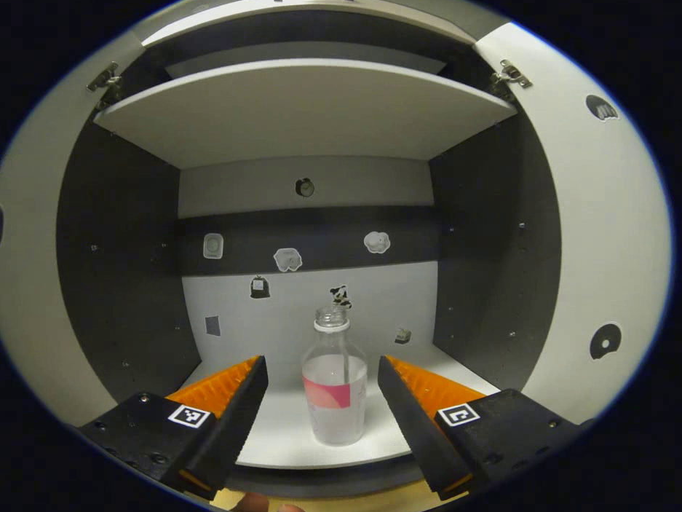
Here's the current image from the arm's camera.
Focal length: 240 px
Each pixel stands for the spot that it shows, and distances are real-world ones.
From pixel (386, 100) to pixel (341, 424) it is 38.9 cm.
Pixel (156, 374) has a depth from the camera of 20.2 cm.
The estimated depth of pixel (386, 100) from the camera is 20.5 cm.
